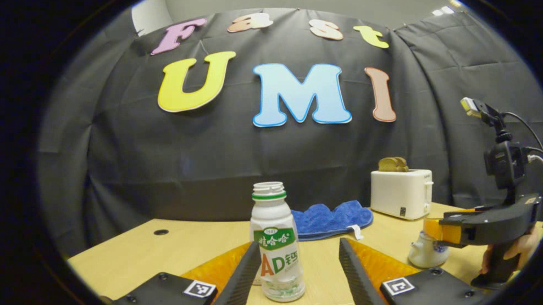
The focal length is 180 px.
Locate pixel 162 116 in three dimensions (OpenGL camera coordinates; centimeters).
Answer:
(-46.4, 18.2, -62.6)

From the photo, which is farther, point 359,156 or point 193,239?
point 359,156

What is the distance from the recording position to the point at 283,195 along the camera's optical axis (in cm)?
19.4

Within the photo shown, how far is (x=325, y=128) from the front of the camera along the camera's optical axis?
649 millimetres

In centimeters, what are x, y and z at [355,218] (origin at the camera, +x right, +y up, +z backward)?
(24.9, -22.3, -44.9)

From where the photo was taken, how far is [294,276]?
0.178 m

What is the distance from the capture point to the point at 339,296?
0.545 feet

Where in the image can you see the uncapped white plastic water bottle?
(275, 243)

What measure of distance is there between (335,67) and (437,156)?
752 millimetres

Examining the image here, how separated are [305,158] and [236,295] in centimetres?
59.4

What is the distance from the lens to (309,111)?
0.650 m

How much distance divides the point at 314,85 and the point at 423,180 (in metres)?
0.574

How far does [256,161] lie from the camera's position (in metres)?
0.629

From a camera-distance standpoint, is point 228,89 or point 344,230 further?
point 228,89

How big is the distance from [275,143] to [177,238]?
1.675 feet

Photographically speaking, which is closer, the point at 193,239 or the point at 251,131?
the point at 193,239

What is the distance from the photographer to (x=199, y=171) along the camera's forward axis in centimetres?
61.7

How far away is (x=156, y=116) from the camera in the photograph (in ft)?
2.049
